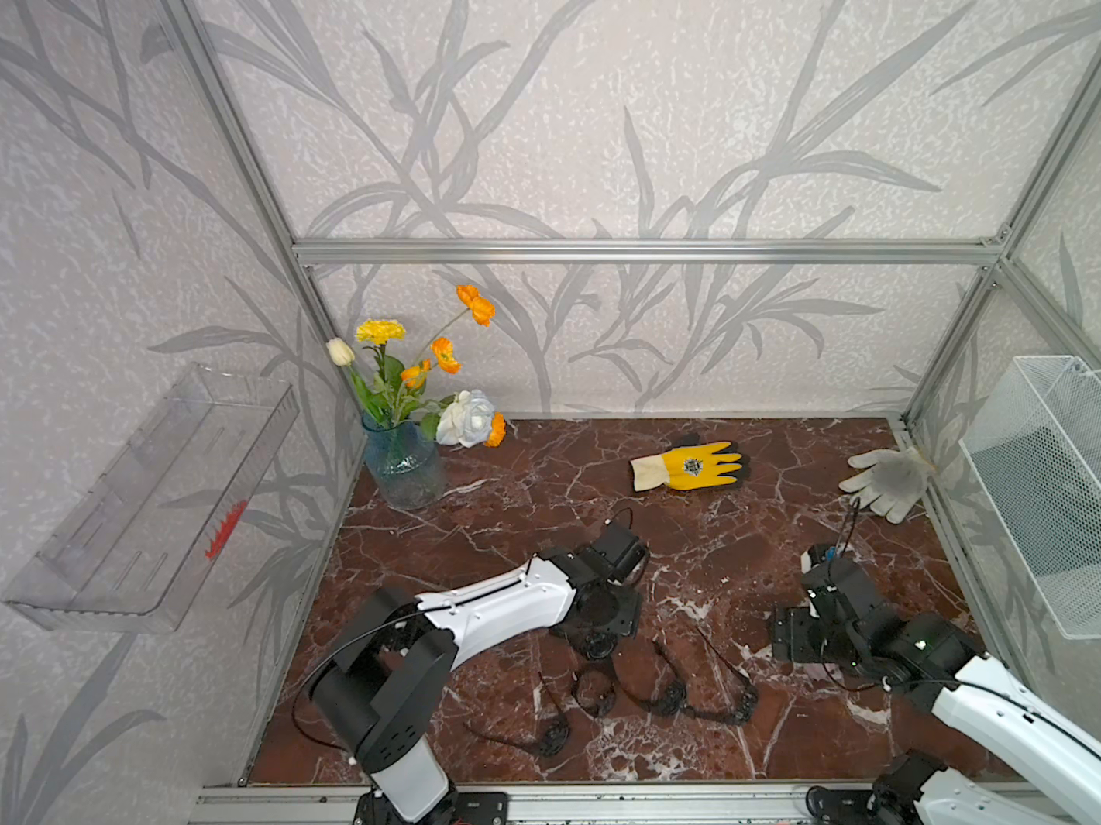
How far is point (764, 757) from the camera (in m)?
0.808
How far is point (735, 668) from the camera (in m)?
0.885
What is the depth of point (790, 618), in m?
0.706
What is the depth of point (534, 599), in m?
0.577
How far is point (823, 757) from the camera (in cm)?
80.9
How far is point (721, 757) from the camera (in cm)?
80.8
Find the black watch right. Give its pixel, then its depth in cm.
(744, 713), 80.3 cm
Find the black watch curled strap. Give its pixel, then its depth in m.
(596, 689), 0.868 m
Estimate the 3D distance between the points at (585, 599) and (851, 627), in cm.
28.3
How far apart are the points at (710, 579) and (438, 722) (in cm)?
48.6
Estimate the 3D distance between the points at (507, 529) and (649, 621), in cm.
31.2
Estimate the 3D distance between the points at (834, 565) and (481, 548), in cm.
62.9
